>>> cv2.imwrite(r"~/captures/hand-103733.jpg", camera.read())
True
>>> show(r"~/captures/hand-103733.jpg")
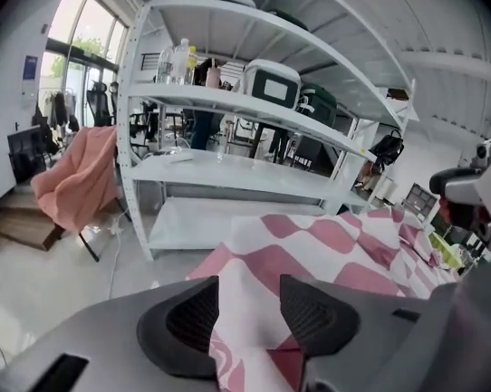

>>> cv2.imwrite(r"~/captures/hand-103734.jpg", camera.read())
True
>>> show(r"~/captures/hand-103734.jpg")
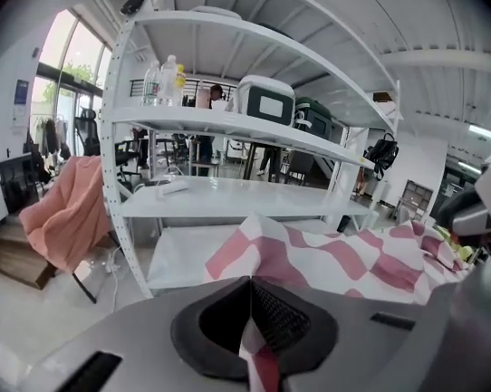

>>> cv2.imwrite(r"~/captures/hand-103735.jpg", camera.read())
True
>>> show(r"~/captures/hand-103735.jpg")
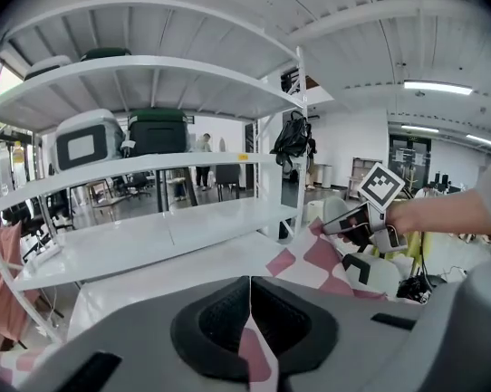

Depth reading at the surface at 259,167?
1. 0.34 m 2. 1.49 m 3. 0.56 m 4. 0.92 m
2
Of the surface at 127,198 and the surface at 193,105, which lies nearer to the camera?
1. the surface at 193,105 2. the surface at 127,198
1
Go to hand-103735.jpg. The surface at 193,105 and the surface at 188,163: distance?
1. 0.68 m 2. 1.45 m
1
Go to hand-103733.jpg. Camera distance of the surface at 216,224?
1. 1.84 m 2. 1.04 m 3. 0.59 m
2
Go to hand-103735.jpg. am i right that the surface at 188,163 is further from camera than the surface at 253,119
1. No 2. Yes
1
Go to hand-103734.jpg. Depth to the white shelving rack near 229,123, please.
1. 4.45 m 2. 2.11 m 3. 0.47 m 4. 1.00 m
3
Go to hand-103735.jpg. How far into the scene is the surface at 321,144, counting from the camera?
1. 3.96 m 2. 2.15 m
1
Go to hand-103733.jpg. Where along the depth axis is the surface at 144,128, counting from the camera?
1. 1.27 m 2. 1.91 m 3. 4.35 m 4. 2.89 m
2
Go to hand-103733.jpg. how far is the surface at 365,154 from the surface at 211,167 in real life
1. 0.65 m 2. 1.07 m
2
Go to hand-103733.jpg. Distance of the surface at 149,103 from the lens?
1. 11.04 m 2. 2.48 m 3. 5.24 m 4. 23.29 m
2
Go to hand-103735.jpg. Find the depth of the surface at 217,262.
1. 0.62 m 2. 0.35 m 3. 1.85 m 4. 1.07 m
4
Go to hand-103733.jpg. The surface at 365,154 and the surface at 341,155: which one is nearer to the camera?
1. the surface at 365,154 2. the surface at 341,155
1
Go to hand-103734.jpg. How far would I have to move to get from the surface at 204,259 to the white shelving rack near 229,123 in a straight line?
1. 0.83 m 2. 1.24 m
1
